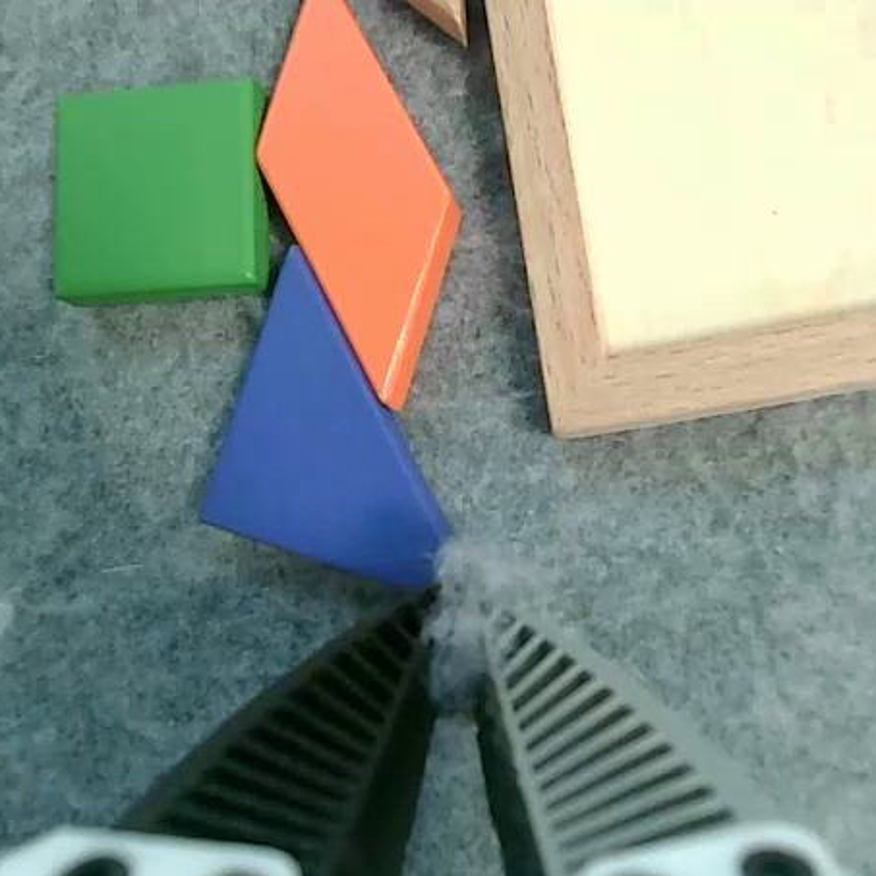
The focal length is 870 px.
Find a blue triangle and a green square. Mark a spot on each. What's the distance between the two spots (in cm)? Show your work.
Blue triangle: pixel (316, 478), depth ≈ 13.5 cm
Green square: pixel (161, 204), depth ≈ 14.5 cm
Difference across the image ≈ 5.3 cm
Depth difference = 14.5 - 13.5 = 1.0 cm
Straight-line distance = √(difference across the image² + depth difference²) = √(5.3² + 1.0²) = 5.4 cm
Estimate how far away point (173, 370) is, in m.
0.152
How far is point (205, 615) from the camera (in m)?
0.146
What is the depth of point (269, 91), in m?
0.153
